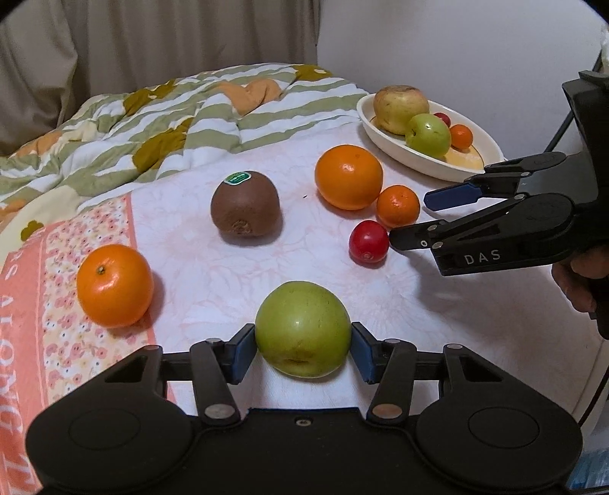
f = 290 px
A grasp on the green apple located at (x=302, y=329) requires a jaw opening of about 4.7 centimetres.
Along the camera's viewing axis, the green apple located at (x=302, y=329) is 12.5 centimetres out.
